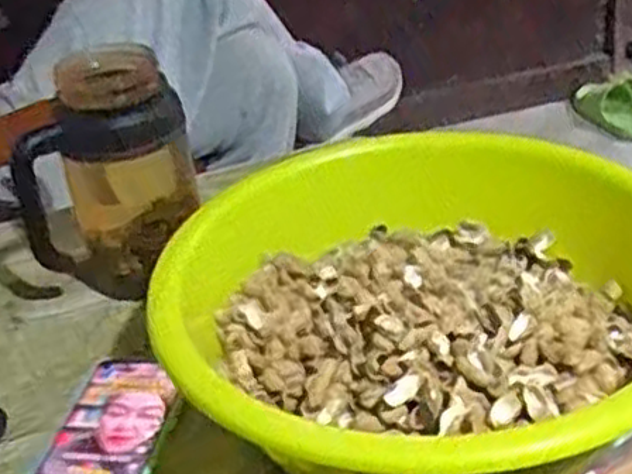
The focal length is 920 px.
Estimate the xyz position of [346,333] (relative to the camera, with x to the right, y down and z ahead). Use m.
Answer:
(0.019, 0.060, 0.564)

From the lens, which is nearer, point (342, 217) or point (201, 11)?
point (342, 217)

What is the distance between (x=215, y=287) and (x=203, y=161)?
0.638 meters

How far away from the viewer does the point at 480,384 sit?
48.9cm

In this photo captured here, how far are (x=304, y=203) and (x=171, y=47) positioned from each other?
50.1 centimetres

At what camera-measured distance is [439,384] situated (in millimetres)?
496

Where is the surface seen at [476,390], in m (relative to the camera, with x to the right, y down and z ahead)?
(0.086, 0.082, 0.488)

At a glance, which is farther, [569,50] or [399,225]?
[569,50]

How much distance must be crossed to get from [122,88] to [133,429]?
246 millimetres

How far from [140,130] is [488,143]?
0.261 metres

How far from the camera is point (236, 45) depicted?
3.879ft

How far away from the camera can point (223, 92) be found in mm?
1177

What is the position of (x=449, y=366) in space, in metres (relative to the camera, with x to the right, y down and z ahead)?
(0.073, 0.071, 0.499)

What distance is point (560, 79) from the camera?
2259mm

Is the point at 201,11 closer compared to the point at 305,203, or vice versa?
the point at 305,203

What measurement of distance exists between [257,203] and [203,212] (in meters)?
0.044

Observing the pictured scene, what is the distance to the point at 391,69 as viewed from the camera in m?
1.696

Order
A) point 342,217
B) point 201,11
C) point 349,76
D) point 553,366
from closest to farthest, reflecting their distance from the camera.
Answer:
point 553,366 < point 342,217 < point 201,11 < point 349,76

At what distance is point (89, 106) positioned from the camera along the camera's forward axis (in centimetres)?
68.6

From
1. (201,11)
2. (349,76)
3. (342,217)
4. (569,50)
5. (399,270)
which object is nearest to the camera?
(399,270)

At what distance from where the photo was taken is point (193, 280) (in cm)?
62.1

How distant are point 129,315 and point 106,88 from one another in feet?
0.585

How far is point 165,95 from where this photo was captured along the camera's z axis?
0.684 metres
